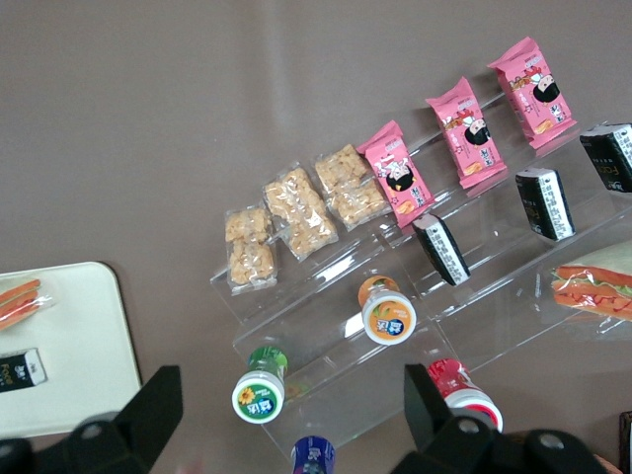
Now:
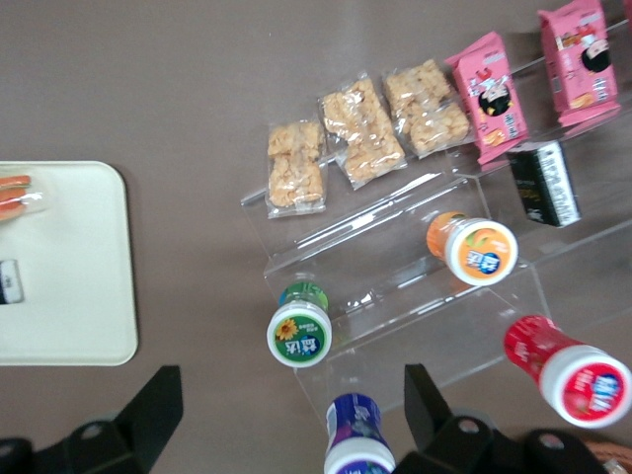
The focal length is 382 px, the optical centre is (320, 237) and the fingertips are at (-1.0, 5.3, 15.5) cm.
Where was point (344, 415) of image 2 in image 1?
[300, 457]
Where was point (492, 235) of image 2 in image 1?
[393, 306]
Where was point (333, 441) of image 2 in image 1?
out of view
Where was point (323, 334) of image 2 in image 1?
[275, 395]
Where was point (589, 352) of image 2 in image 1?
[471, 395]
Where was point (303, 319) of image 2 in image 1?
[258, 387]
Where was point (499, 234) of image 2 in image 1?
[398, 304]
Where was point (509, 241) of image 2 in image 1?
[407, 308]
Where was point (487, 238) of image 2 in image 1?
[389, 308]
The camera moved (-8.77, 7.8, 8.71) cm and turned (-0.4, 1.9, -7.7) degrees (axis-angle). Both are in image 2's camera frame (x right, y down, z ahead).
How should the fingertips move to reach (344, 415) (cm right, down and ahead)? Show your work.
Match in image 1: (300, 457)
Lens distortion: small
With the camera's turn undone = (300, 457) rotated by (0.4, -1.9, 7.7) degrees = (258, 449)
Shift in x = 258 − 344 = -86 px
Pixels from centre = 258 − 320 = -62 px
Depth = (focal length × move right − pixels from centre × move ahead) ÷ shift = (382 × (-8.77) − (-62) × 8.71) ÷ (-86) = (-3350.14 − (-540.02)) ÷ (-86) = -2810.12 ÷ (-86) = 32.7 cm
Right of the camera = (x − centre x) × depth ÷ focal length = (344 − 320) × 32.7 ÷ 382 = 2.1 cm
Down from the camera = (y − centre y) × depth ÷ focal length = (415 − 237) × 32.7 ÷ 382 = 15.2 cm
Offset = (right, down, depth) − fingertips = (2.1, 15.2, 32.7) − (-1.0, 5.3, 15.5) = (3.1, 9.9, 17.2) cm
Would the fingertips close on that exact spot? no
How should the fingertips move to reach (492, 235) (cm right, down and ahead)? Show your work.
Match in image 1: (393, 306)
Lens distortion: small
With the camera's turn undone = (393, 306) rotated by (0.4, -1.9, 7.7) degrees = (370, 311)
Shift in x = 370 − 492 = -122 px
Pixels from centre = 370 − 320 = 50 px
Depth = (focal length × move right − pixels from centre × move ahead) ÷ shift = (382 × (-8.77) − 50 × 8.71) ÷ (-122) = (-3350.14 − 435.5) ÷ (-122) = -3785.64 ÷ (-122) = 31.0 cm
Right of the camera = (x − centre x) × depth ÷ focal length = (492 − 320) × 31.0 ÷ 382 = 14.0 cm
Down from the camera = (y − centre y) × depth ÷ focal length = (235 − 237) × 31.0 ÷ 382 = -0.2 cm
Offset = (right, down, depth) − fingertips = (14.0, -0.2, 31.0) − (-1.0, 5.3, 15.5) = (15.0, -5.5, 15.5) cm
Would the fingertips close on that exact spot? no
